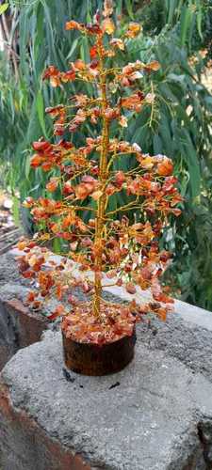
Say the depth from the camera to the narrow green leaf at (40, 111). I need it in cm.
155.0
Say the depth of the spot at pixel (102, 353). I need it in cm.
117.7
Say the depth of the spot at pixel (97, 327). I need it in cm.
118.4
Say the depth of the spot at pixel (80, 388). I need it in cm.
118.3
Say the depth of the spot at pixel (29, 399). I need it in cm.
118.3
